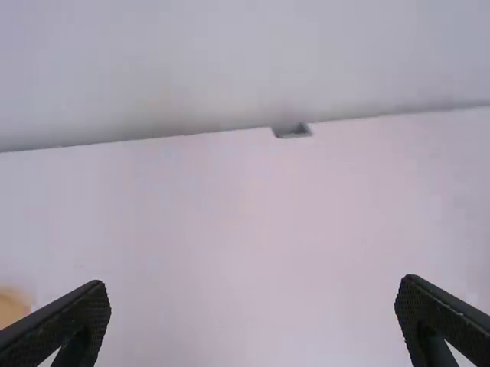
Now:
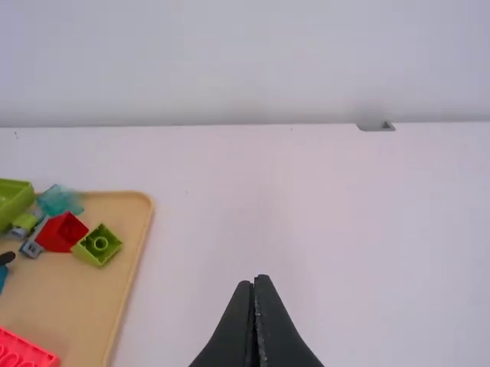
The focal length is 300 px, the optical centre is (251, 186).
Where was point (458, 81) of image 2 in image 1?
[372, 78]
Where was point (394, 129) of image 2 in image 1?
[311, 133]
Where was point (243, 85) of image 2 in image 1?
[132, 92]
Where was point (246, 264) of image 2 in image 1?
out of view
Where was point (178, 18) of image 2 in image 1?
[7, 5]
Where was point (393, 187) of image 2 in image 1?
[311, 222]
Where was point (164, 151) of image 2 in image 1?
[33, 199]
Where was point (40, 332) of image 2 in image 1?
out of view
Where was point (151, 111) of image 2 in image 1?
[5, 129]
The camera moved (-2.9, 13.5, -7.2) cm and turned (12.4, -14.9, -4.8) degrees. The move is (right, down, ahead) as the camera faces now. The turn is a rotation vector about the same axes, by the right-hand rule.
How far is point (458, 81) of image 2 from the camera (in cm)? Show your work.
Match in image 1: (372, 78)
Lens distortion: small
Without the rotation = (372, 78) rotated by (-12.4, 14.9, 4.8) degrees = (473, 151)
Parallax in y = 151 − 81 = 70 px
Pixels from centre = 151 − 186 = -35 px
Depth = (focal length × move down − pixels from centre × move ahead) / parallax = (300 × 13.5 − (-35) × (-7.2)) / 70 = (4050 − 252) / 70 = 3798 / 70 = 54.3 cm
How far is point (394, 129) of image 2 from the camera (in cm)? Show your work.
Match in image 1: (311, 133)
Lens distortion: small
Without the rotation = (311, 133) rotated by (-12.4, 14.9, 4.8) degrees = (399, 206)
Parallax in y = 206 − 129 = 77 px
Pixels from centre = 206 − 186 = 20 px
Depth = (focal length × move down − pixels from centre × move ahead) / parallax = (300 × 13.5 − 20 × (-7.2)) / 77 = (4050 − (-144)) / 77 = 4194 / 77 = 54.5 cm
